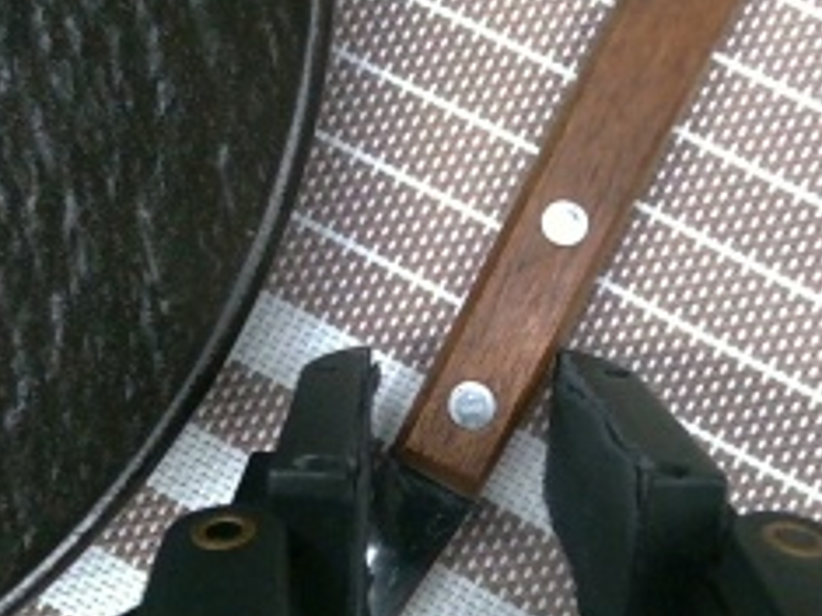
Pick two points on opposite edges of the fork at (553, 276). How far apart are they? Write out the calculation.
True size ~ 1.3 cm
Endpoints: (493, 246), (590, 295)
Size in the image = sqrt((590 - 493)**2 + (295 - 246)**2) = 109 px
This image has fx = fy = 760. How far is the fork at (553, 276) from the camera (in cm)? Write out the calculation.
Depth = focal length * true size / size in the image = 760 * 1.3 / 109 = 9.1 cm
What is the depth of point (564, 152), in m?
0.09
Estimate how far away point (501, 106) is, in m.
0.12
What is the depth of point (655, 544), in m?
0.07
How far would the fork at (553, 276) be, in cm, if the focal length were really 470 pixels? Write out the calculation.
Depth = focal length * true size / size in the image = 470 * 1.3 / 109 = 5.6 cm
